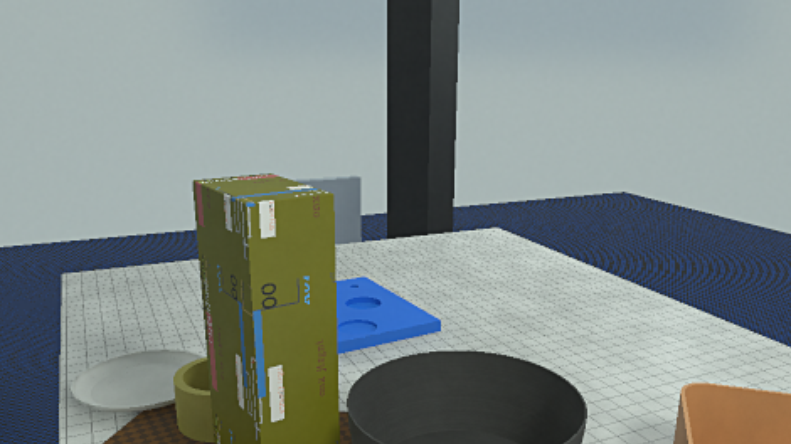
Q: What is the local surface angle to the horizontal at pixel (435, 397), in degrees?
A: ~77 degrees
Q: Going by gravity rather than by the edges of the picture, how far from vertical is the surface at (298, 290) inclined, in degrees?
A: ~0 degrees
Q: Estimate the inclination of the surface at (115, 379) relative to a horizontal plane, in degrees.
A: ~2 degrees
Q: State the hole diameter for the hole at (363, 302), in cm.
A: ~5.0 cm
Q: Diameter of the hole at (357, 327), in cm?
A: ~5.0 cm
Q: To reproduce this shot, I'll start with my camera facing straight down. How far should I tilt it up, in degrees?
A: ~77 degrees
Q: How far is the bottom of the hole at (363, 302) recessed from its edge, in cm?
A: ~0.8 cm
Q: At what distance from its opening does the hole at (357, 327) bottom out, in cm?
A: ~0.4 cm
